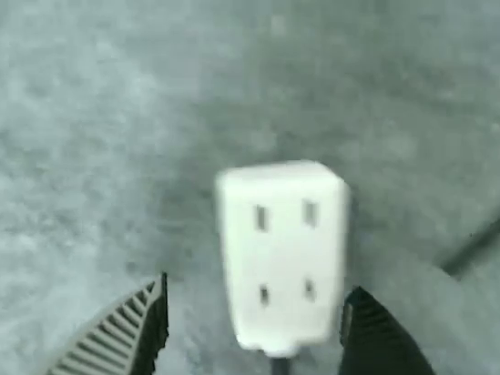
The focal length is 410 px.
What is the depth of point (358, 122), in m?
0.10
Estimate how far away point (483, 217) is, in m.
0.11
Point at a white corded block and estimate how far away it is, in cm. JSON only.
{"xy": [282, 211], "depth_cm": 9.3}
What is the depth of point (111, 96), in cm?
10.0
